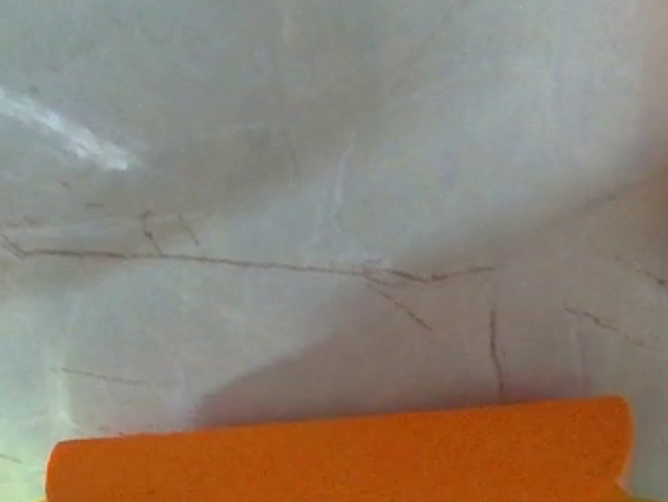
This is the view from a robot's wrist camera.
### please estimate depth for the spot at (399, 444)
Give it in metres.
0.078m

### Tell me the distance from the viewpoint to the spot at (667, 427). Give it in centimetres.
8.8cm

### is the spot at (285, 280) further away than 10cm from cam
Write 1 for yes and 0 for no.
0

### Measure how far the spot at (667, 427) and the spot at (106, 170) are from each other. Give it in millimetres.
71mm

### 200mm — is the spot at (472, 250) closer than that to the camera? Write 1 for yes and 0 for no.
1

